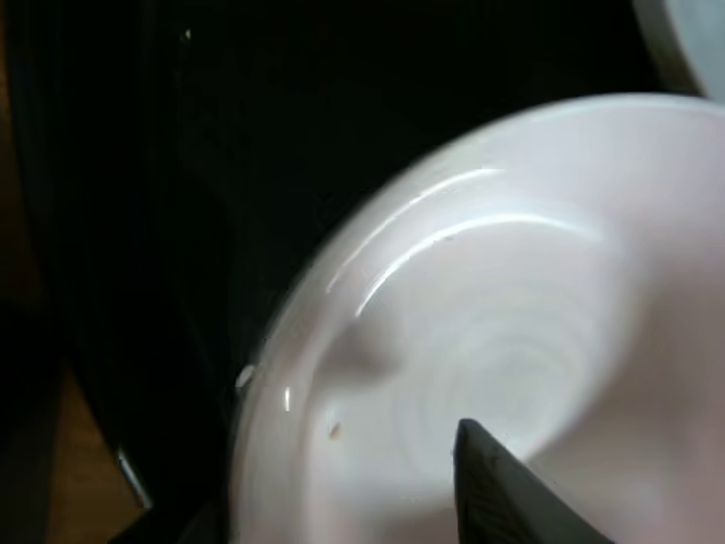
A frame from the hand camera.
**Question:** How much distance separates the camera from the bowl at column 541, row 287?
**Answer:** 10.4 centimetres

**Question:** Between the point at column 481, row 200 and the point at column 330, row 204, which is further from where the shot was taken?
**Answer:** The point at column 330, row 204

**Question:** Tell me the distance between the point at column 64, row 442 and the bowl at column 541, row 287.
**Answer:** 11.5 centimetres

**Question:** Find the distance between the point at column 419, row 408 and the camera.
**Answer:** 10.4 centimetres

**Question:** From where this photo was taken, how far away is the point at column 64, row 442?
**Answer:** 11.5 centimetres

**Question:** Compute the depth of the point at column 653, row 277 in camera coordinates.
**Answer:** 10.4 centimetres

